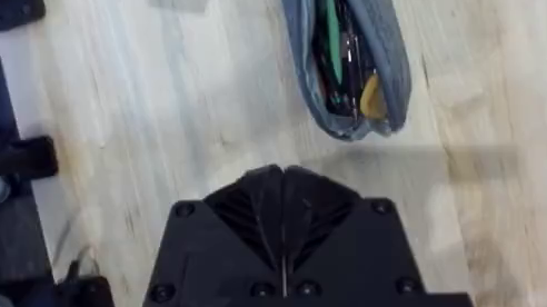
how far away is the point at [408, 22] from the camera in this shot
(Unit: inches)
I'd estimate 14.9 inches.
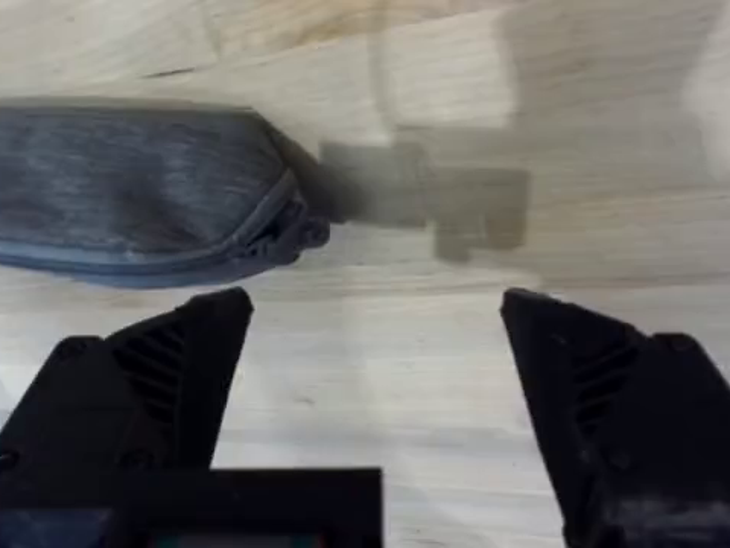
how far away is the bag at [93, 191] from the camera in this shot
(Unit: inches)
I'd estimate 9.5 inches.
